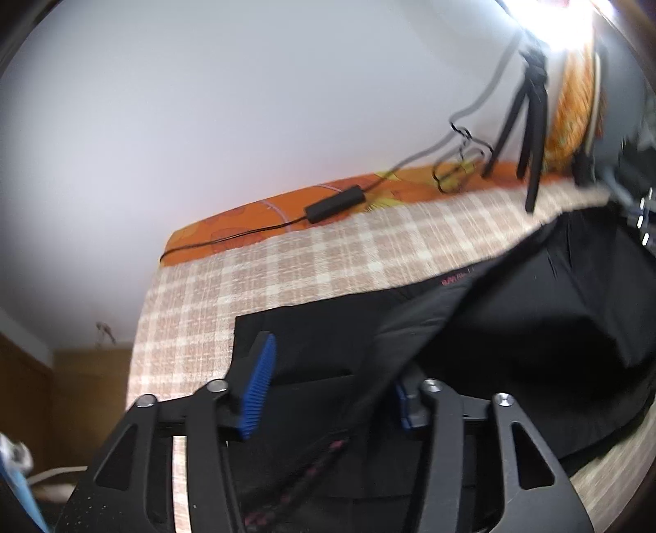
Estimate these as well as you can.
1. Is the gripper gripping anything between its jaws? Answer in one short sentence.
The jaws are open and don't appear to be gripping anything, though they are over some dark fabric.
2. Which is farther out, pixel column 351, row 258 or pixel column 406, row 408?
pixel column 351, row 258
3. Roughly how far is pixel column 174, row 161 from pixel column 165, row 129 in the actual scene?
approx. 4.5 cm
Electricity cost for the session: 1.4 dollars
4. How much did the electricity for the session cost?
1.4 dollars
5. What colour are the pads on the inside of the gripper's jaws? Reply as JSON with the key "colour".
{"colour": "blue"}
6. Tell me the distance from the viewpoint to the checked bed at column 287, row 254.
approx. 24.9 cm
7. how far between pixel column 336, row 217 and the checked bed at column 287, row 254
approx. 6.7 cm
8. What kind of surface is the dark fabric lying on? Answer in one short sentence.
It is lying on a surface covered with a beige and white checked cloth.
